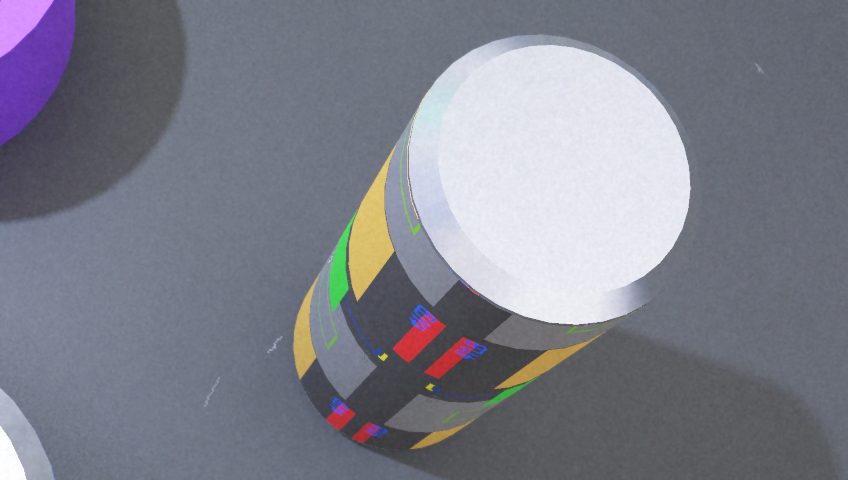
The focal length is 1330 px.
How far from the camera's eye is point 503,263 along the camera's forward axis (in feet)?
0.708

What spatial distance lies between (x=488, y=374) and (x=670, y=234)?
0.049 meters

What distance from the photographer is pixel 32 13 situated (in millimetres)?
301

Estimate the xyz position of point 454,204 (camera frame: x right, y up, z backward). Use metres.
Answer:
(0.005, 0.006, -0.217)

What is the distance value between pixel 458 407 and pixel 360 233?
0.049 meters

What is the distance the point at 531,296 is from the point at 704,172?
0.607ft

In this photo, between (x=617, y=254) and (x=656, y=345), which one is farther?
(x=656, y=345)

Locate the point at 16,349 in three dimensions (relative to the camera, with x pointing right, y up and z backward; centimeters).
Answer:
(-9.9, -2.7, -32.4)

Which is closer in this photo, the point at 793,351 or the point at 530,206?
the point at 530,206

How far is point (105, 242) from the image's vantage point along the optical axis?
33.8 cm

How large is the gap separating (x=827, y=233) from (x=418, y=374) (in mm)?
176

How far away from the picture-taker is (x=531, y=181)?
0.222 meters

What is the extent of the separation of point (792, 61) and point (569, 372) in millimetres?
127

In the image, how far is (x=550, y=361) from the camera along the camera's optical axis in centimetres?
25.0

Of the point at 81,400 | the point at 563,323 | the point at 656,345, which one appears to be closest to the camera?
the point at 563,323

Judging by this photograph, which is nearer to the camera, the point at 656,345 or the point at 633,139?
the point at 633,139

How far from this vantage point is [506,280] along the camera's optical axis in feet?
0.709

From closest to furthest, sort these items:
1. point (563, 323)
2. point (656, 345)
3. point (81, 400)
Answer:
1. point (563, 323)
2. point (81, 400)
3. point (656, 345)

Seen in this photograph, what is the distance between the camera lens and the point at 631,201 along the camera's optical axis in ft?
0.739

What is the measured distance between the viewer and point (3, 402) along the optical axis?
0.204 metres

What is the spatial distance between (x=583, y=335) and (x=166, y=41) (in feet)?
0.579

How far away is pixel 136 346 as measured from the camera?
1.088ft

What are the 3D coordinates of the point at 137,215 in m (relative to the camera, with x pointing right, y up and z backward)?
(-0.074, 0.006, -0.342)
